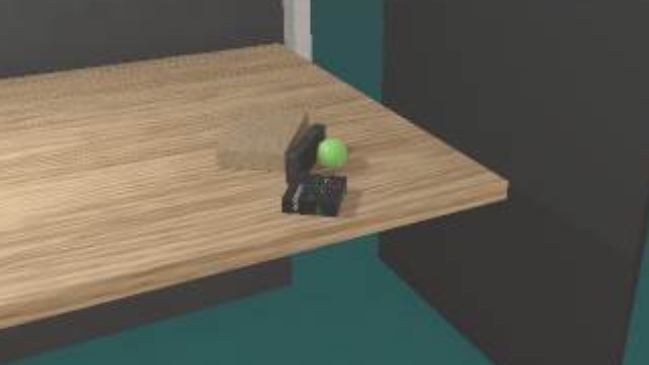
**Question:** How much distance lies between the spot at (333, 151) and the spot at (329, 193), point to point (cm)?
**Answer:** 11.5 cm

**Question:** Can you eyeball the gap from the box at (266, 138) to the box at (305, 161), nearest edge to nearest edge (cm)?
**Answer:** 1.5 cm

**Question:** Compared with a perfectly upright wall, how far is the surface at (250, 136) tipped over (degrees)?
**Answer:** 90 deg

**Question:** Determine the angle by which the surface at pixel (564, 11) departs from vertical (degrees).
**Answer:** 0 deg

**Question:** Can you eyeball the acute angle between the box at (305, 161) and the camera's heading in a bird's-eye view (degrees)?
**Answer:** 18 deg

